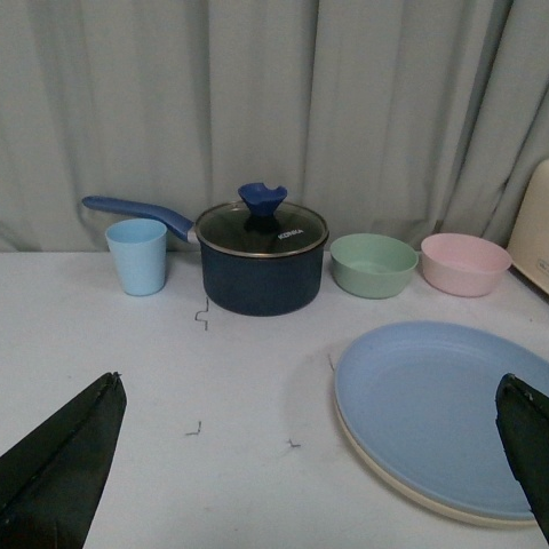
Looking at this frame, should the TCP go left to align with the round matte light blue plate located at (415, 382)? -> no
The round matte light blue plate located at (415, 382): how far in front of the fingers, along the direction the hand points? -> around 264 millimetres
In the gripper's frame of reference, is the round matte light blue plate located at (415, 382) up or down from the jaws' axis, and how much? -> 245 millimetres down
